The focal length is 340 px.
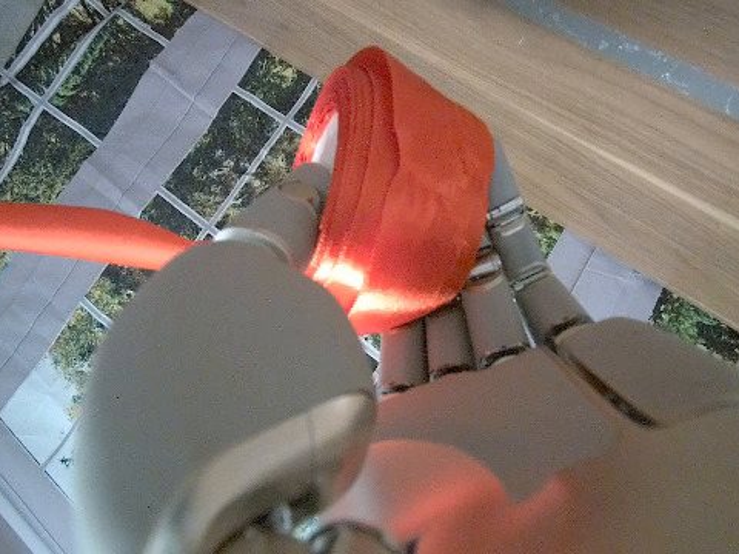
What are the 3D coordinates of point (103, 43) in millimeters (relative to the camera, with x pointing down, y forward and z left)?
(-377, 659, 464)

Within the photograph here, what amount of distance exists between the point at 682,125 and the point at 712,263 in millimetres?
186

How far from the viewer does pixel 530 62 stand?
28.0 cm

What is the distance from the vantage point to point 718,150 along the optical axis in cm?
23.5

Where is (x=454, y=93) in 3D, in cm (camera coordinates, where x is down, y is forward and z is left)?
(-18.7, 37.7, -9.6)

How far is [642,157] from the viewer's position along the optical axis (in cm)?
28.2

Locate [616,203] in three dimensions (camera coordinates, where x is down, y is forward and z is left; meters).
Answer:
(-0.074, 0.354, -0.272)

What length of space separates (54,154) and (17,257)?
0.566 feet

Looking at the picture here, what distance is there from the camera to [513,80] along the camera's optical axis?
1.012 ft

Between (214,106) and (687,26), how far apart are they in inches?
24.60

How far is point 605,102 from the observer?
26.5 centimetres

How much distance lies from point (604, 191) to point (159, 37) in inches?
29.58

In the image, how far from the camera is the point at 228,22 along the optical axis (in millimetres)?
607

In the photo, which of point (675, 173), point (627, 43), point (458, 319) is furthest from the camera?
point (675, 173)

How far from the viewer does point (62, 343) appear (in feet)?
1.888

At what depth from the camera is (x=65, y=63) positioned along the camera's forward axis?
665 mm

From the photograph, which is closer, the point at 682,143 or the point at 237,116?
the point at 682,143

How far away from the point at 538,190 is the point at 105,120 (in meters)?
0.721

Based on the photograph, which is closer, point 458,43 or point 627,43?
point 627,43

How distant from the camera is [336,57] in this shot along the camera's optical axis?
1.569 ft

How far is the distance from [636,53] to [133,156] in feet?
2.300

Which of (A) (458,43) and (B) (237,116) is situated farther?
(B) (237,116)

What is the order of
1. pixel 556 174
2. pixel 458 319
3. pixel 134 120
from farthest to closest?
pixel 134 120
pixel 556 174
pixel 458 319
